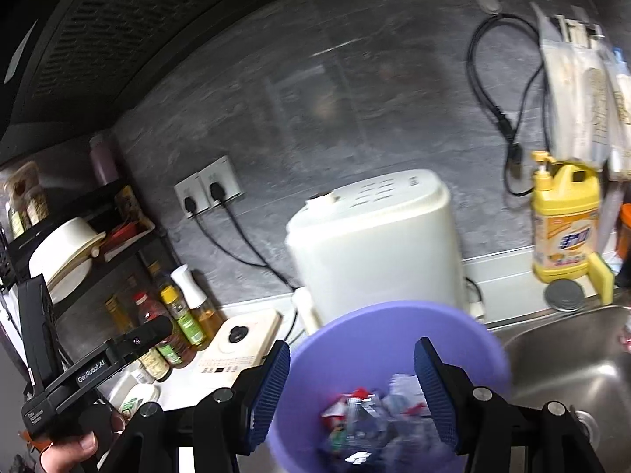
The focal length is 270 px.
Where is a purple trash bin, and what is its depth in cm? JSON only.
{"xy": [368, 345], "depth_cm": 28.2}
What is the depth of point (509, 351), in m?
0.351
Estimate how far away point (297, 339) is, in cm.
54.1
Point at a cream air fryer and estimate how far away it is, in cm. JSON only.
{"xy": [373, 240], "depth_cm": 26.0}
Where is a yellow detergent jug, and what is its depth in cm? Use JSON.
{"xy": [565, 199], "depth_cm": 32.4}
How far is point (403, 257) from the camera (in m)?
0.266
